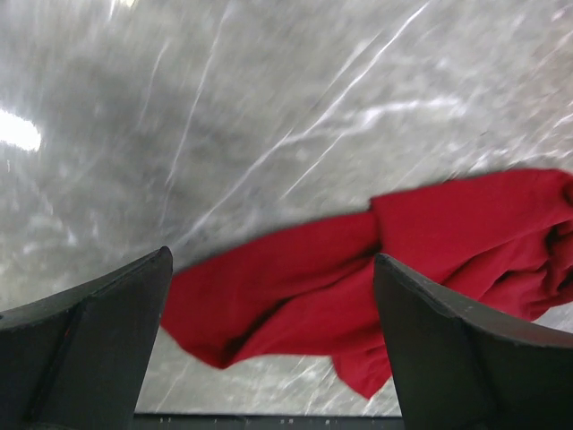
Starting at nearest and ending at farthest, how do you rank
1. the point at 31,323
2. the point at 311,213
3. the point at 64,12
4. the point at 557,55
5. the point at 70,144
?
the point at 31,323 → the point at 64,12 → the point at 70,144 → the point at 311,213 → the point at 557,55

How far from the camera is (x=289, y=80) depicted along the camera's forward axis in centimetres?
19.9

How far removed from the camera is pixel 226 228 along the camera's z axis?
0.725 ft

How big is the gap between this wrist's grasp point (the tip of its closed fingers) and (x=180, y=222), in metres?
0.080

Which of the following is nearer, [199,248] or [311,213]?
[199,248]

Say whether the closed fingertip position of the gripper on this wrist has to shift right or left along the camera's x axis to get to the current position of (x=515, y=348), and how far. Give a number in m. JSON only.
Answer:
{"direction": "right", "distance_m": 0.043}

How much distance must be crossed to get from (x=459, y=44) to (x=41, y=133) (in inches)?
10.27

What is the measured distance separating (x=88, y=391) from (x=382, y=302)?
0.325 feet

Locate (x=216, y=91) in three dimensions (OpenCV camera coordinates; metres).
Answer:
(-0.036, -0.066, 0.184)

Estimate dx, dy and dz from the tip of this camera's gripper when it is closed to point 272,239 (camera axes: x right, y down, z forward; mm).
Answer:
(-2, -3, 86)

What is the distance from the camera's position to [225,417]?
11.61 inches

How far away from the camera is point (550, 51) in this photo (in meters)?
0.286

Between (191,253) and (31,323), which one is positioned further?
(191,253)

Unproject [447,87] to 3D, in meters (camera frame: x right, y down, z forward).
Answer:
(0.118, -0.095, 0.253)

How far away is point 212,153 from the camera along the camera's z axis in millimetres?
197

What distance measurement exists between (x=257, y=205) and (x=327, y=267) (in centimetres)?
7.6

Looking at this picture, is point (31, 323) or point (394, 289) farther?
point (394, 289)

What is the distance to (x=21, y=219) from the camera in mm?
168

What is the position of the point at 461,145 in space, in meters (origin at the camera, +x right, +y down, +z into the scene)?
(0.145, -0.059, 0.285)

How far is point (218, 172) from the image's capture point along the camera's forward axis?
0.666 ft

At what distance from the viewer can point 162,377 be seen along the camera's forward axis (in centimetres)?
24.8

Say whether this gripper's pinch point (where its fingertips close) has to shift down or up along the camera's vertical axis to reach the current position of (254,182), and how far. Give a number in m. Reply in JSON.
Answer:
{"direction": "up", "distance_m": 0.039}

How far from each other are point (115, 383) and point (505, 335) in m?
0.102

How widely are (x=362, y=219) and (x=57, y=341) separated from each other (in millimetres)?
216

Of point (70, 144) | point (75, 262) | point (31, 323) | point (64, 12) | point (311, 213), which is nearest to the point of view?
point (31, 323)

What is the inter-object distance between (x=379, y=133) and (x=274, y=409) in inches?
10.20

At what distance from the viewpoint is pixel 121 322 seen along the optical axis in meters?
0.105
